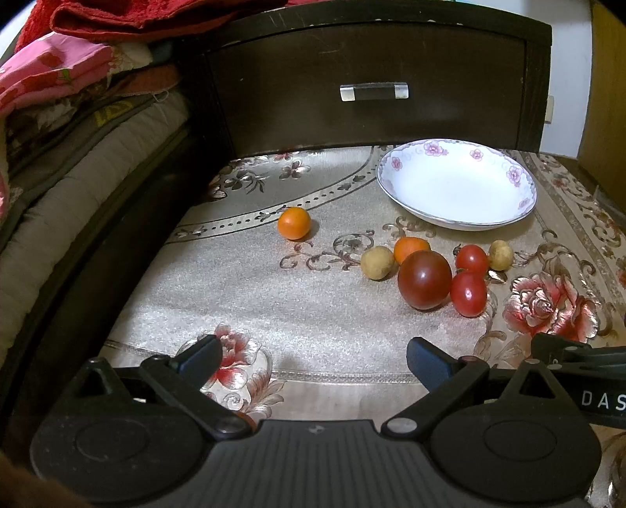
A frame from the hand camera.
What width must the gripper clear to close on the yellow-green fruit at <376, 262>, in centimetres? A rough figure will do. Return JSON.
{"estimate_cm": 3}
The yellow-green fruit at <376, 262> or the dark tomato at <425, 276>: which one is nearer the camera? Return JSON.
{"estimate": "dark tomato"}
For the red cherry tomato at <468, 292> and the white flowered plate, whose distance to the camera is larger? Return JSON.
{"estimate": "white flowered plate"}
